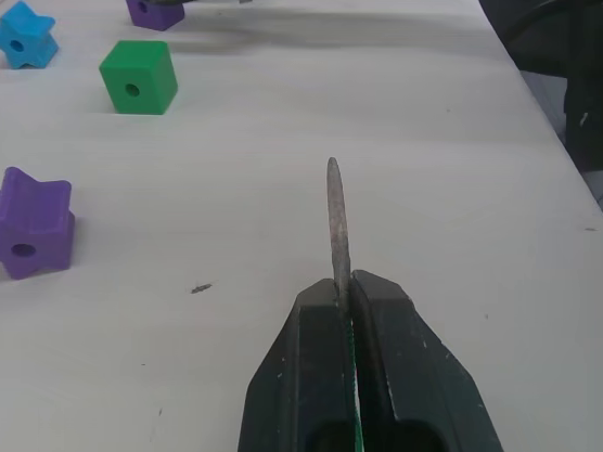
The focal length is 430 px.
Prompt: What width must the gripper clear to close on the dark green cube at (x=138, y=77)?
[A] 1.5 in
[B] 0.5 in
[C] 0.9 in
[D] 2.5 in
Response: A

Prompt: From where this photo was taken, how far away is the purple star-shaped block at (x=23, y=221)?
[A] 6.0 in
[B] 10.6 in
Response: A

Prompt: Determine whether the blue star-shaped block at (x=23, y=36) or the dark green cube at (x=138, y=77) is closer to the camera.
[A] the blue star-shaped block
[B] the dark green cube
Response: B

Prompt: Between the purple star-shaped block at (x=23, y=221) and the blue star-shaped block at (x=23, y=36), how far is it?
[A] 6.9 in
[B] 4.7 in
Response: A

